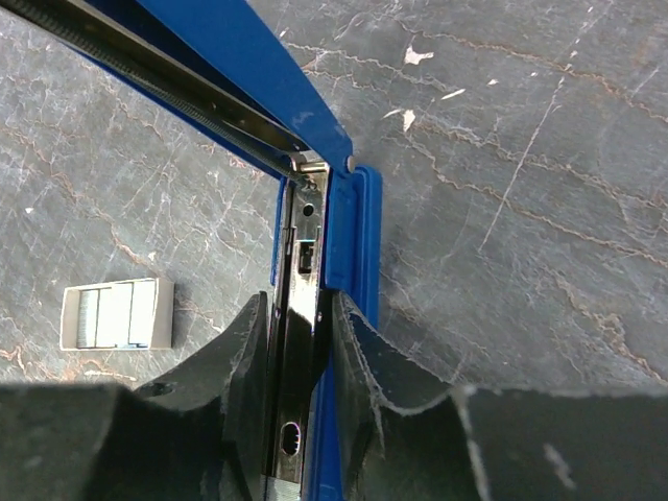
**Question:** Not the pixel distance, the real one: how far is the stapler at <231, 47> from the spot at pixel <276, 23>? I need it in mm. Answer in JSON.
**Answer:** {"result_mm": 128}

**Question:** Taking depth into account, what's the distance between the spot at pixel <639, 227> and the spot at pixel <566, 123>? I need it in mm. Answer in JSON.
**Answer:** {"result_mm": 38}

**Question:** How far is the stapler at <231, 47> from me, looking through this camera? I need it in mm. Answer in JSON.
**Answer:** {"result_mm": 88}

**Question:** Camera distance of the spot at pixel <276, 23>? I need it in mm. Answer in JSON.
**Answer:** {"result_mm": 200}

**Question:** Range to the spot at pixel <130, 232>? I need it in mm. Answer in JSON.
**Answer:** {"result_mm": 213}

**Question:** How far away from the viewer does the spot at pixel <128, 64> sit? I need it in mm. Answer in JSON.
**Answer:** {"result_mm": 82}

**Question:** farther from camera: the spot at pixel <639, 227> or the spot at pixel <222, 130>? Answer in JSON.
**Answer:** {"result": "spot at pixel <639, 227>"}

